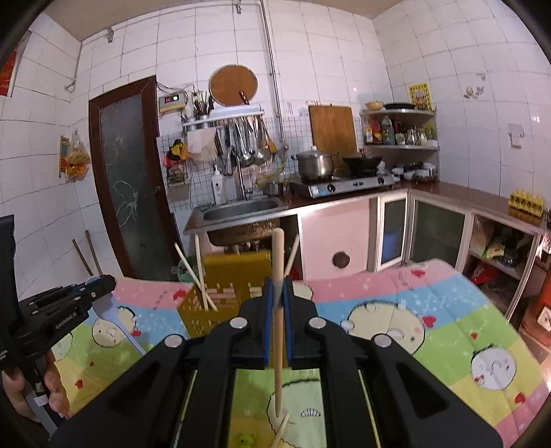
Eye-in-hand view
The wooden chopstick near (277, 262) has a depth from the camera of 0.1 meters.
From the lens, the yellow utensil basket near (224, 293) is about 0.3 meters away.
The camera sees the spot at (421, 261) at a depth of 1.4 meters.
The spot at (134, 215) is at a depth of 1.4 meters.
From the lens, the cartoon quilt near (396, 310) is about 0.3 meters away.
